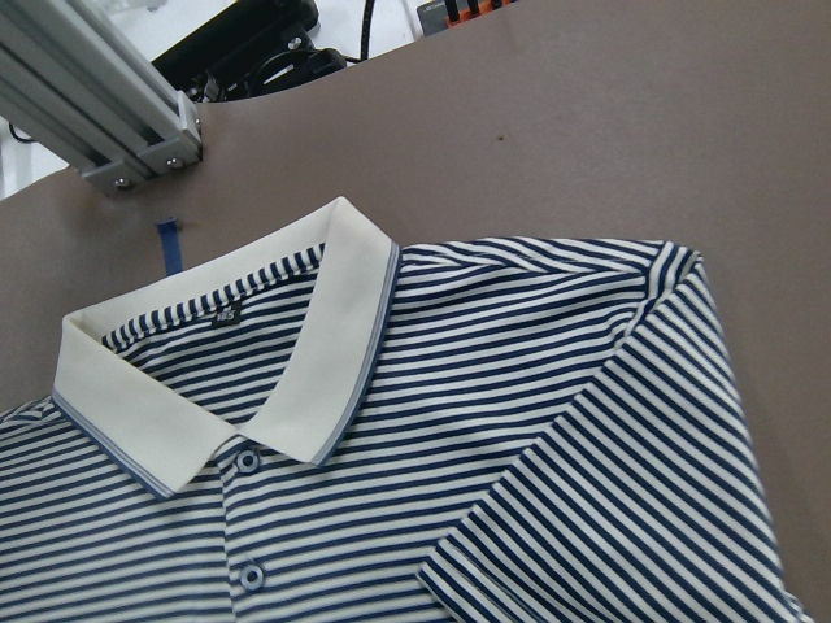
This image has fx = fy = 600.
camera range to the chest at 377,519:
0.257 metres
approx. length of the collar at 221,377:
0.158 metres
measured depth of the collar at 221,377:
0.296 metres
